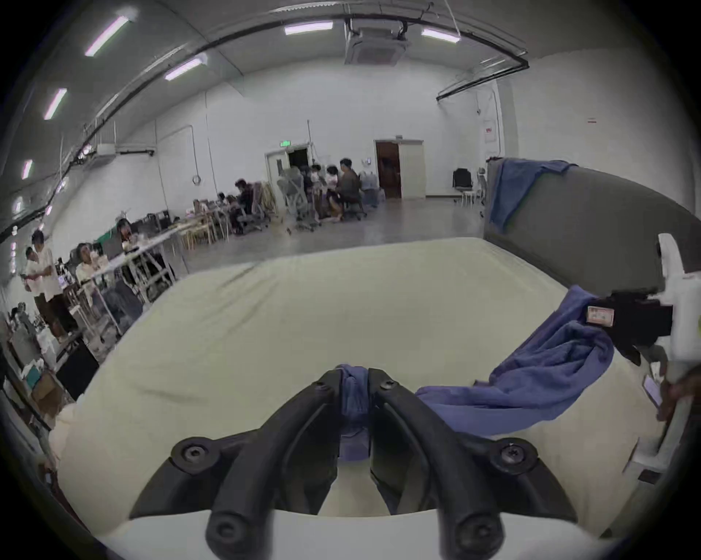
[INFO] the surface at column 322, row 311 camera distance: 0.65 meters.
[INFO] relative depth the surface at column 317, row 159 wrt the surface at column 475, row 210: 0.97 meters.
[INFO] viewer distance to the surface at column 248, row 383: 0.41 meters.
[INFO] the surface at column 376, row 210 depth estimate: 4.97 meters.
